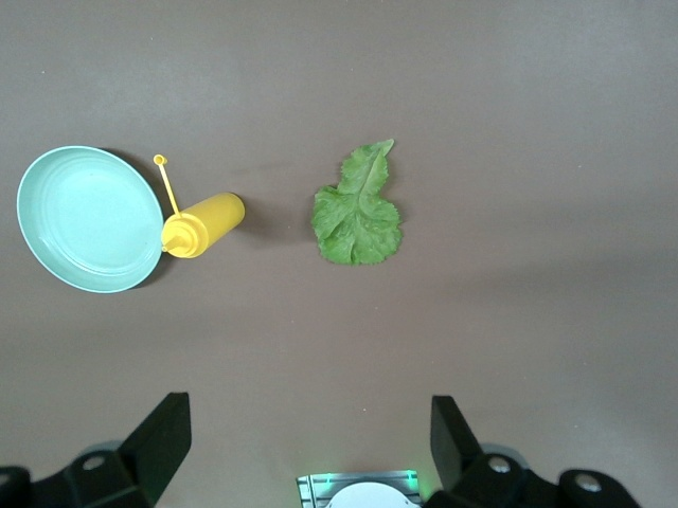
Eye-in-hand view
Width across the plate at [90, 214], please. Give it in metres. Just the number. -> 0.201
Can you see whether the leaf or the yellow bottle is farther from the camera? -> leaf
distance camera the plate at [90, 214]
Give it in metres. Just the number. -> 0.553
